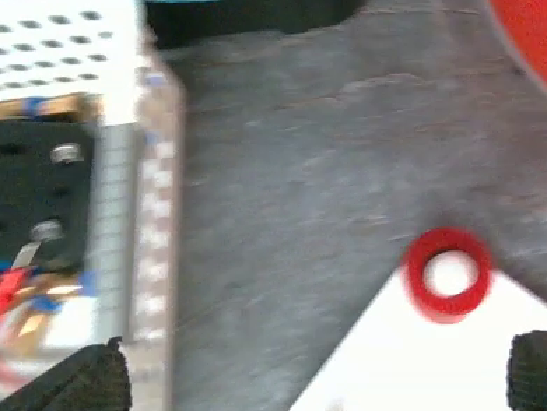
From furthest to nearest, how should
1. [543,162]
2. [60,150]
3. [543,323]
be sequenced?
[60,150], [543,162], [543,323]

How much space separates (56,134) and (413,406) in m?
0.206

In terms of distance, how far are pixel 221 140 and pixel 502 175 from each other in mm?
139

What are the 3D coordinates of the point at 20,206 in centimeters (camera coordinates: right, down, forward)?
(-12.1, 0.0, 26.6)

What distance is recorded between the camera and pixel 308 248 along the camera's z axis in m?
0.259

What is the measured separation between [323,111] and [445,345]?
0.126 m

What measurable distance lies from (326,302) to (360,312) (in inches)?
0.63

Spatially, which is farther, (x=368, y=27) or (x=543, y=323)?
(x=368, y=27)

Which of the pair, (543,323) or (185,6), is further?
(185,6)

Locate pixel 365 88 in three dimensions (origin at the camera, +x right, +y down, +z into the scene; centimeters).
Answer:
(4.7, -5.9, 27.1)

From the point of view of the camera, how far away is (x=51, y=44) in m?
0.253

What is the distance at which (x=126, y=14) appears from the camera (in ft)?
0.695

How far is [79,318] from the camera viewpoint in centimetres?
27.5

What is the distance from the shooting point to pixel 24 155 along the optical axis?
0.893 feet

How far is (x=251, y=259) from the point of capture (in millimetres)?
264

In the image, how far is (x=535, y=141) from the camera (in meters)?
0.245

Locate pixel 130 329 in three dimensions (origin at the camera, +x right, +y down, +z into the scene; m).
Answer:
(-0.050, 0.043, 0.195)

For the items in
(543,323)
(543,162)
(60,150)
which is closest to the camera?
(543,323)

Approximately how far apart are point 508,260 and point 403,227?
48mm

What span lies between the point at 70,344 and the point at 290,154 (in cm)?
14.3

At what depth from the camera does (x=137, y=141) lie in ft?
0.676

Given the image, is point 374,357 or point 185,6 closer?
point 374,357

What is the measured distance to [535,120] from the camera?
0.247 meters
